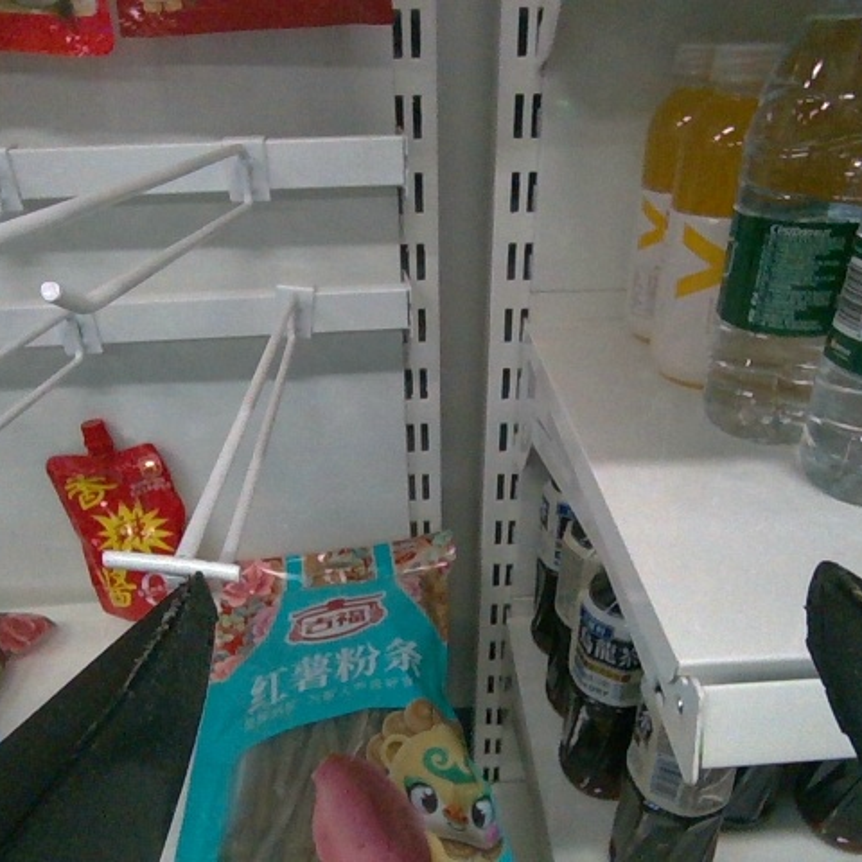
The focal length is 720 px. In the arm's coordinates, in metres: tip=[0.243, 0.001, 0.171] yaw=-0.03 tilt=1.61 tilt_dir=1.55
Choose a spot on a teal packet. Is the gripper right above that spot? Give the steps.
Teal packet: at (363, 721)
Where the gripper would land: below the image
Error right in the image ≈ -0.065 m
Error up in the image ≈ 0.243 m
Image right, in the arm's axes = (cos(yaw), sin(yaw)) = (cos(-0.03), sin(-0.03)) = (1.000, -0.030)
Image up, in the arm's axes = (-sin(yaw), cos(yaw)) = (0.030, 1.000)
Move = error right × image right + error up × image up = -0.065 × (1.000, -0.030) + 0.243 × (0.030, 1.000) = (-0.058, 0.245) m
Goal = tip + move = (0.243, 0.001) + (-0.058, 0.245) = (0.185, 0.246) m
Length of the move = √((-0.058)² + 0.245²) = 0.252 m
Lined up (within 0.02 m)? 0.252 ≥ 0.02, so no
